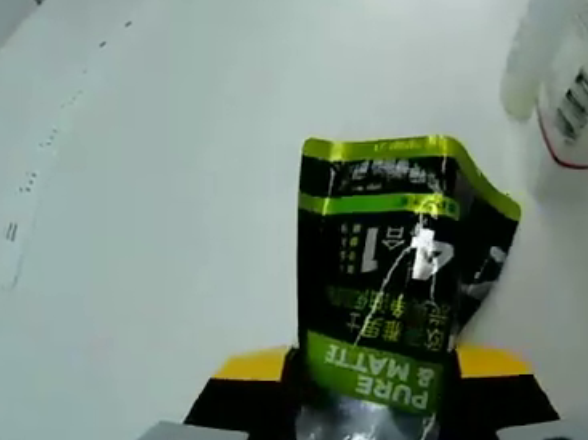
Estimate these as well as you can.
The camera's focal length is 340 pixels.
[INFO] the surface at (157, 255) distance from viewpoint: 6.3 inches
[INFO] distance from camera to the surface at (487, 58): 6.9 inches
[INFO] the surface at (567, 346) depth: 4.0 inches
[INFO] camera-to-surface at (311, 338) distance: 4.6 inches
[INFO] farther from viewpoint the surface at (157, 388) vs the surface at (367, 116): The surface at (367, 116)
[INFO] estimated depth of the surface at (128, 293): 6.1 inches
